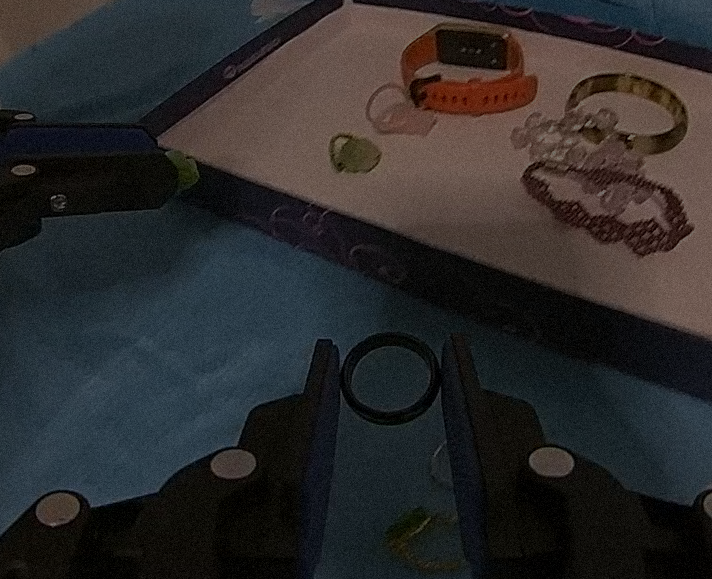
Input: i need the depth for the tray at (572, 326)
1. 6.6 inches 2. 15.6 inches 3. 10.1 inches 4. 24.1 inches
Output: 1. 6.6 inches
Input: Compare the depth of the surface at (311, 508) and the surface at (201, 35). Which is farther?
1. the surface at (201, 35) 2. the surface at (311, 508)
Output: 1. the surface at (201, 35)
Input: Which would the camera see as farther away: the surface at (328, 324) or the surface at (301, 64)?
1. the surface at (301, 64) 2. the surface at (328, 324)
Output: 1. the surface at (301, 64)
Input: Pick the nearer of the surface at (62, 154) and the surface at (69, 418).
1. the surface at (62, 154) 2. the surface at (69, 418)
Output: 1. the surface at (62, 154)
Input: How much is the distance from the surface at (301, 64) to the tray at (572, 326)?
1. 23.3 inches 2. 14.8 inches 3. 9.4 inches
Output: 3. 9.4 inches
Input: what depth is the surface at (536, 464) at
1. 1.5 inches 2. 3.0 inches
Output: 2. 3.0 inches
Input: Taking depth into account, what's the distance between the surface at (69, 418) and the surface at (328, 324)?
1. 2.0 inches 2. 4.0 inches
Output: 2. 4.0 inches
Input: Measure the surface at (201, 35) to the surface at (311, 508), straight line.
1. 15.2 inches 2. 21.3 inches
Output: 1. 15.2 inches
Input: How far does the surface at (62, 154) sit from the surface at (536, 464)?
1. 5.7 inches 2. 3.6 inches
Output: 1. 5.7 inches
